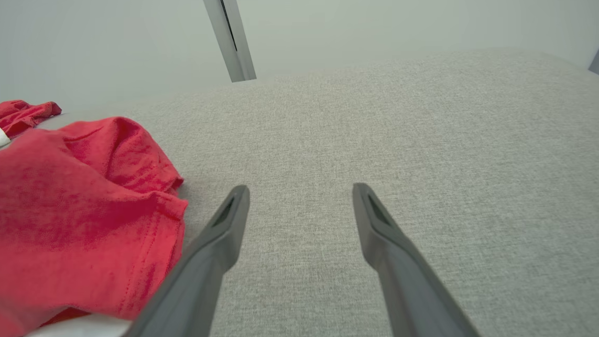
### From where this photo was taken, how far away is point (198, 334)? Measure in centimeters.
6.0 centimeters

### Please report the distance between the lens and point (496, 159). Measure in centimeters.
20.2 centimeters

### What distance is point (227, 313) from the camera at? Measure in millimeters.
146 millimeters

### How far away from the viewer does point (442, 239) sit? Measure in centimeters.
16.1 centimeters

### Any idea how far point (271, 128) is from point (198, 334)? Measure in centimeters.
22.7 centimeters

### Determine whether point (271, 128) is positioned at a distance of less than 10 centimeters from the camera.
nope

